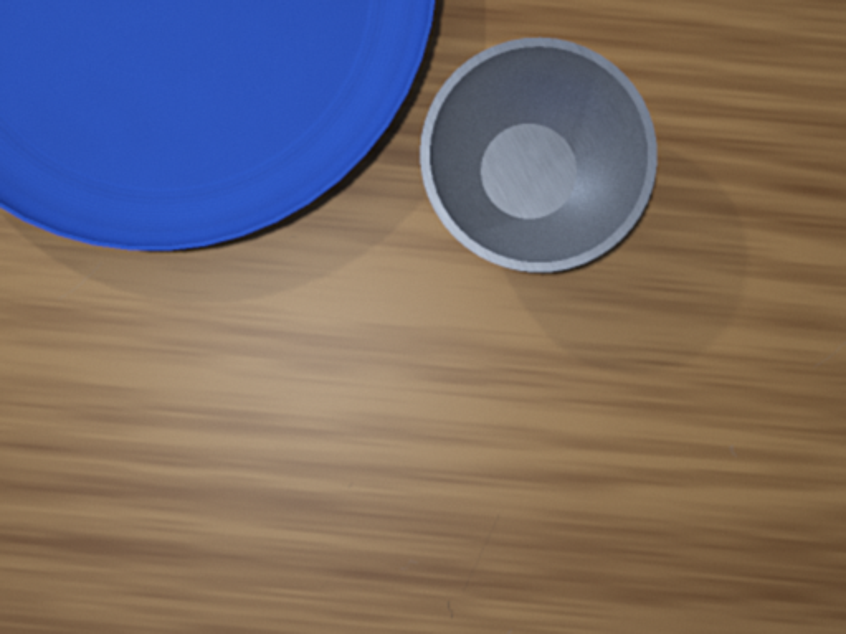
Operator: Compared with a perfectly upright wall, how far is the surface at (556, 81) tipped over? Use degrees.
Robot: 37
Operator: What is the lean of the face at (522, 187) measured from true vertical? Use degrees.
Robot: 90
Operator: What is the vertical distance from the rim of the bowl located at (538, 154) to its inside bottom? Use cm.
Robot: 3.3
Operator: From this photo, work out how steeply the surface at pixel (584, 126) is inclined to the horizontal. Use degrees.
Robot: 45
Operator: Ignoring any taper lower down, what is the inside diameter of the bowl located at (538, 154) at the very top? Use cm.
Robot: 8.9
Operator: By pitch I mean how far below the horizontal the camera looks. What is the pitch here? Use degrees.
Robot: 88
